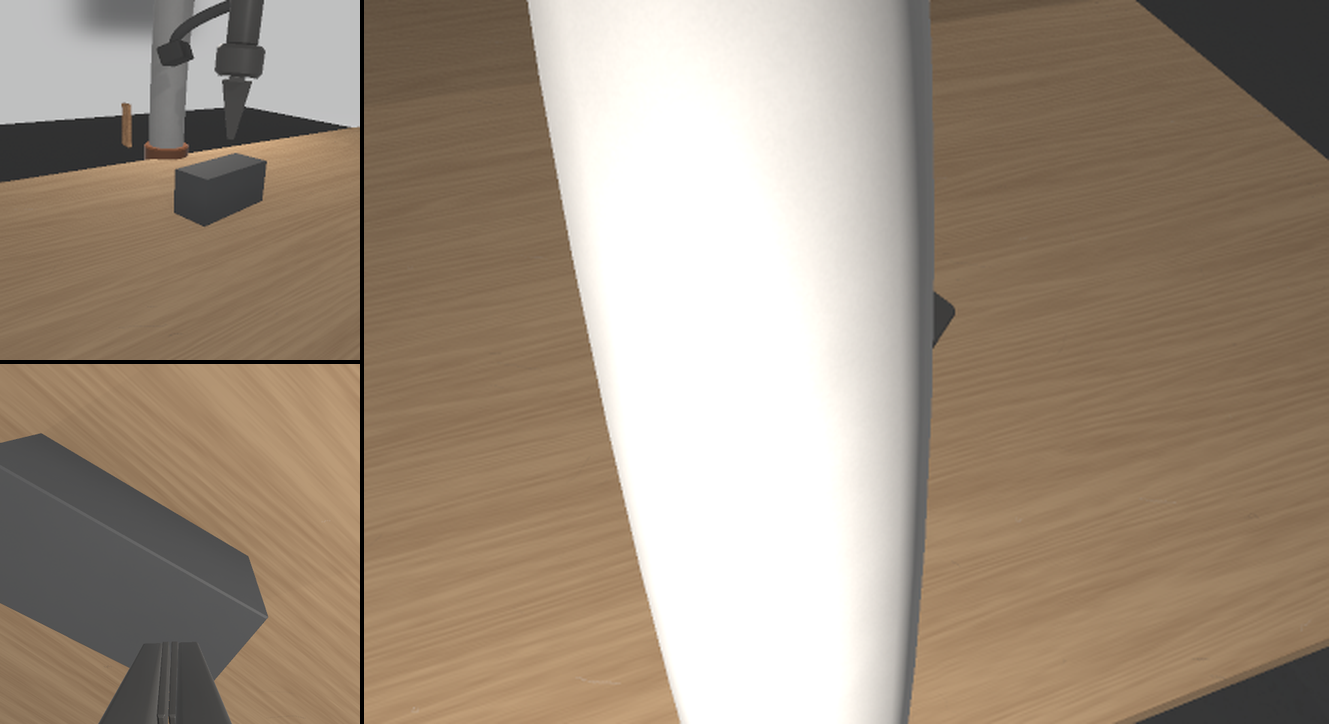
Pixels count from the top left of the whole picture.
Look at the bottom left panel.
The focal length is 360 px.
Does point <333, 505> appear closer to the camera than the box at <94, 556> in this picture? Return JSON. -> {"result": false}
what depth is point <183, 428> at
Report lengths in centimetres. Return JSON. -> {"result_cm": 17.3}
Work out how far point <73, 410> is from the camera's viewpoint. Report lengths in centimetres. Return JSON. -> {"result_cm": 17.2}
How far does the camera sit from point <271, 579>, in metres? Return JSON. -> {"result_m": 0.203}
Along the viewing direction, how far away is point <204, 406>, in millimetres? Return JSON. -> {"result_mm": 169}
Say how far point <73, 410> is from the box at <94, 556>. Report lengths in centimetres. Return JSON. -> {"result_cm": 8.1}
